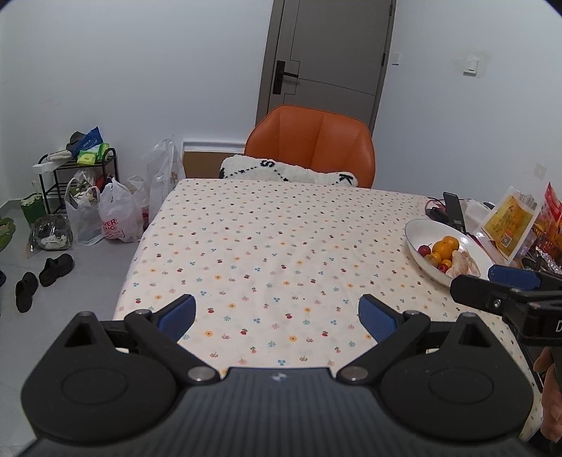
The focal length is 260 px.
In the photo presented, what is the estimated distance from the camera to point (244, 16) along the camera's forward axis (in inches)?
48.56

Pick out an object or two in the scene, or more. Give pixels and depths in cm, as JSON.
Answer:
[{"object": "fluffy white cushion", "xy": [288, 172], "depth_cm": 87.9}, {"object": "orange chair", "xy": [313, 144], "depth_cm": 95.0}]

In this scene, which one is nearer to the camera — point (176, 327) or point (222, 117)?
point (176, 327)

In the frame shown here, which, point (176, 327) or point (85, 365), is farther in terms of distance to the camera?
point (176, 327)

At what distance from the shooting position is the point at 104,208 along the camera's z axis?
48.87 inches

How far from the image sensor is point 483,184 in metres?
0.910

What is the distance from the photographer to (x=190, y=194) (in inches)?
20.31

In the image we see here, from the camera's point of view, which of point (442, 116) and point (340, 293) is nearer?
point (340, 293)

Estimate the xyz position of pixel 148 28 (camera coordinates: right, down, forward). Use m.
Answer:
(-0.847, -1.340, 1.137)

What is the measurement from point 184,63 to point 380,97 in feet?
4.621

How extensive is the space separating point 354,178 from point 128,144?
156.4cm

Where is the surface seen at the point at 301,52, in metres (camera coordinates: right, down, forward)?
(0.148, -1.216, 1.429)

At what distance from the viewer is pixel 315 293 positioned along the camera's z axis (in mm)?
329

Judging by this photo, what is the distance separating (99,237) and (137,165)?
1.963 ft

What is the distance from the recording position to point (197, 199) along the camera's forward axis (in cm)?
50.1

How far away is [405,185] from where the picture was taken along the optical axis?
149.3 centimetres

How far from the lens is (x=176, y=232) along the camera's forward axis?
1.303ft

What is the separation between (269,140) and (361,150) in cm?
33.5
